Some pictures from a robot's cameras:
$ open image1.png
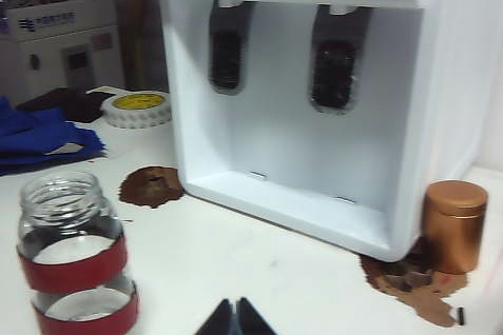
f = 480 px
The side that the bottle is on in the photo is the left.
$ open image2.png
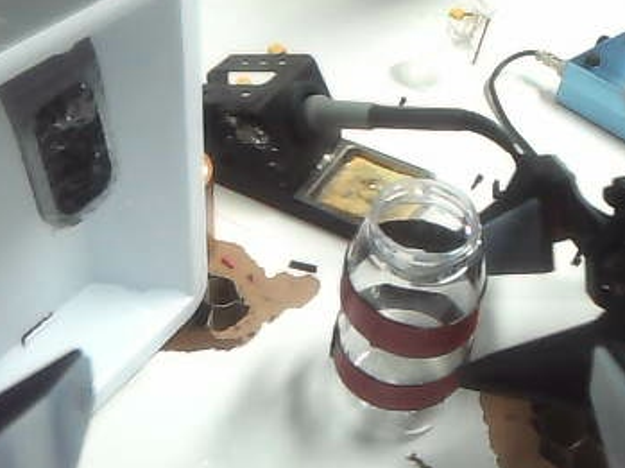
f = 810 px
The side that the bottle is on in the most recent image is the right.
